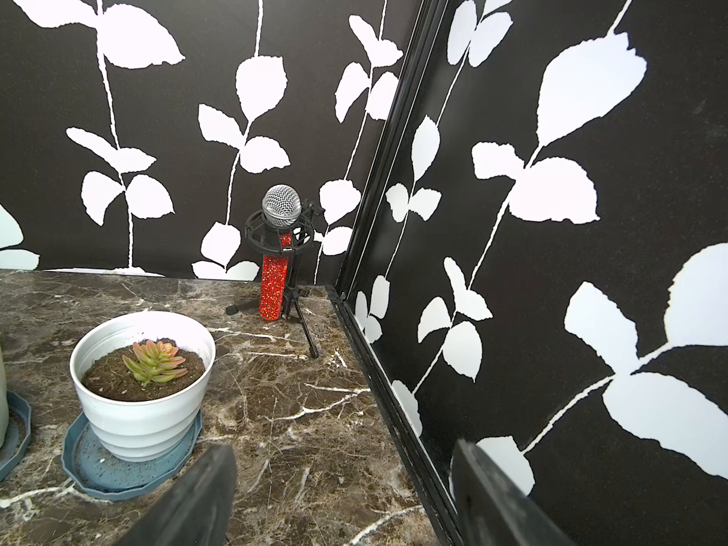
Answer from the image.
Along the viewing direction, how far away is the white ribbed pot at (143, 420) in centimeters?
roughly 26.9cm
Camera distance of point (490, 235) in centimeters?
roughly 44.6cm
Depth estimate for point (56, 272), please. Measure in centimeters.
roughly 49.6cm
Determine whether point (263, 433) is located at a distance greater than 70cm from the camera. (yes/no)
no
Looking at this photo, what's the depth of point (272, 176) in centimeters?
roughly 59.8cm
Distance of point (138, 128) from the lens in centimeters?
roughly 47.2cm
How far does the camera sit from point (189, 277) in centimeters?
roughly 63.9cm
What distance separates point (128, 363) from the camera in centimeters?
roughly 30.2cm
